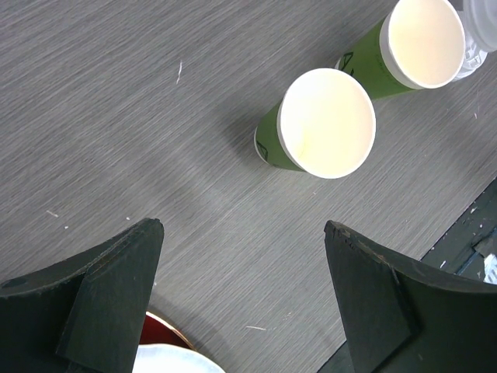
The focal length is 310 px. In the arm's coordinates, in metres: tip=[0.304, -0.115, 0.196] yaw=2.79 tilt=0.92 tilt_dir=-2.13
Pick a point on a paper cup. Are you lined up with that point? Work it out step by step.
Paper cup: pixel (318, 132)
Where the gripper would land if lowered vertically: (198, 208)
Offset right in the picture ≈ 0.117 m
Offset up in the picture ≈ 0.078 m
Picture right, in the arm's axes = (cos(yaw), sin(yaw)) = (cos(2.79), sin(2.79)) = (-0.939, 0.344)
Picture up, in the arm's axes = (-sin(yaw), cos(yaw)) = (-0.344, -0.939)
Move = offset right × picture right + offset up × picture up = 0.117 × (-0.939, 0.344) + 0.078 × (-0.344, -0.939) = (-0.137, -0.033) m
New position = tip + move = (0.304, -0.115) + (-0.137, -0.033) = (0.167, -0.148) m
Distance to move = √((-0.137)² + (-0.033)²) = 0.141 m
Lined up (within 0.02 m)? 0.141 ≥ 0.02, so no
